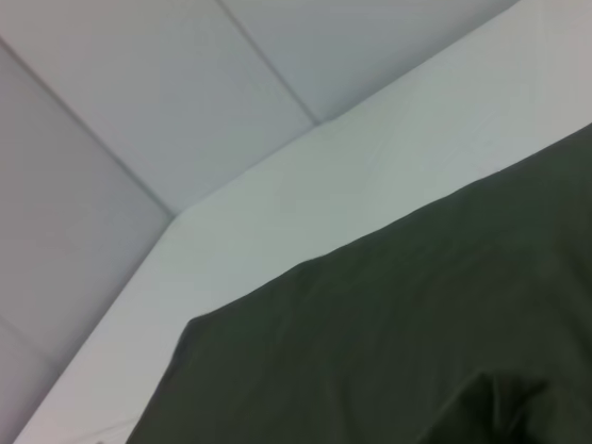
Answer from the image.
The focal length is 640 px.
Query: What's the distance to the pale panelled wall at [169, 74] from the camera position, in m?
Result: 1.090 m
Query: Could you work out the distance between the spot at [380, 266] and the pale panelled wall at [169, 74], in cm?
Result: 66.9 cm
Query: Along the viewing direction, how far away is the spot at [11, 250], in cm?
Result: 103.1 cm
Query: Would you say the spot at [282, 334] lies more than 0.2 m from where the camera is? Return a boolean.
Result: True
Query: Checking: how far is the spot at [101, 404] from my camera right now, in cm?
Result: 78.7 cm
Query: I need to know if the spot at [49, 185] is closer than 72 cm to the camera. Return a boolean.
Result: False
